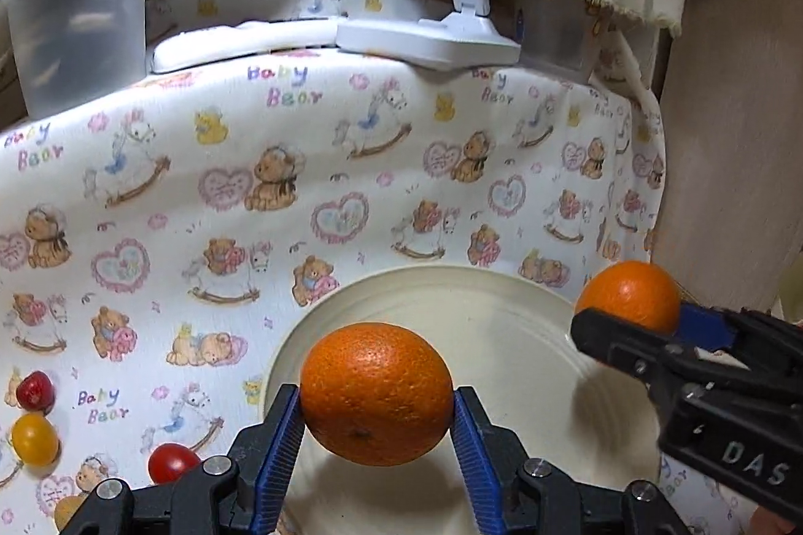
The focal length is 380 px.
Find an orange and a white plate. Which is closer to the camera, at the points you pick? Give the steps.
Orange: at (376, 392), depth ~ 10.1 cm
White plate: at (397, 531), depth ~ 13.2 cm
Compare the depths: 10.1 < 13.2
Closer to the camera: orange
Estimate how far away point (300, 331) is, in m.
0.188
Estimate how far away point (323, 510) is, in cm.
13.0
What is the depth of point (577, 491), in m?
0.065
